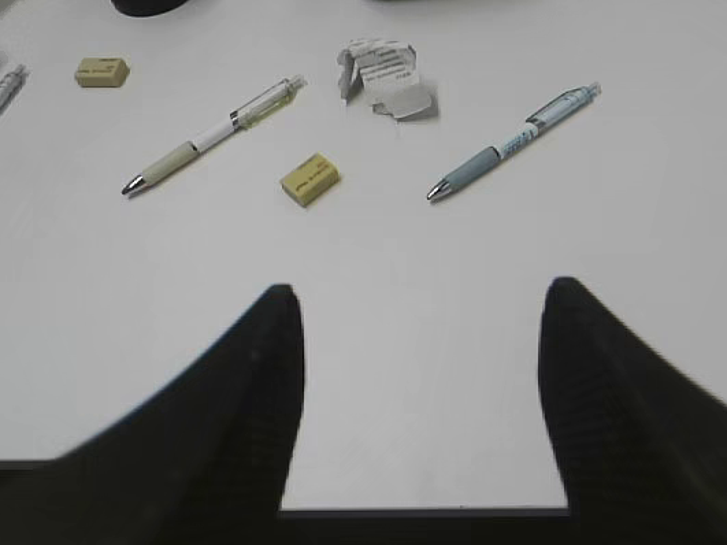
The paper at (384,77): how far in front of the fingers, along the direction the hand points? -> Something like 14 in.
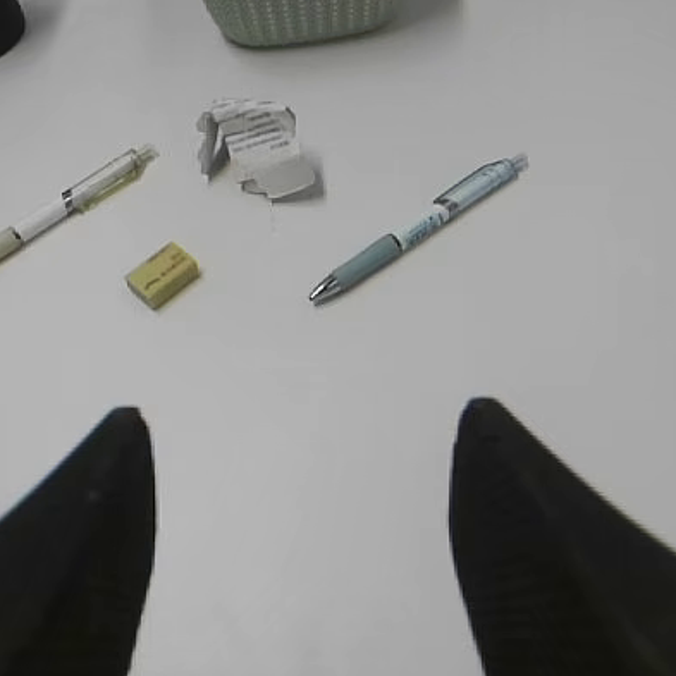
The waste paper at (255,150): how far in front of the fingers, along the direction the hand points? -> Something like 13 in.
